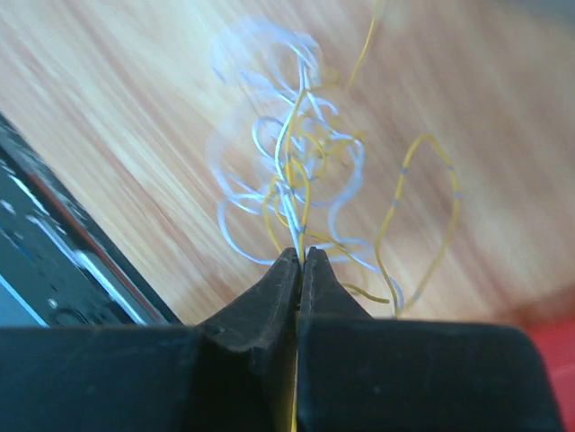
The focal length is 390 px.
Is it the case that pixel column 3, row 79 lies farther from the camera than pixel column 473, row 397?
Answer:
Yep.
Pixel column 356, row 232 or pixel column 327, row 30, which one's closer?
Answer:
Pixel column 327, row 30.
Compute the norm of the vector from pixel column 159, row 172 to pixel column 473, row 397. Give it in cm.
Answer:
30.8 centimeters.
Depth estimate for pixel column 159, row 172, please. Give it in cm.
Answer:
31.1 centimeters.
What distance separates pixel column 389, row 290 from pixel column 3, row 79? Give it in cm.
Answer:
35.5 centimeters.
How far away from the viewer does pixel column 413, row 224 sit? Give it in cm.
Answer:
25.3 centimeters.
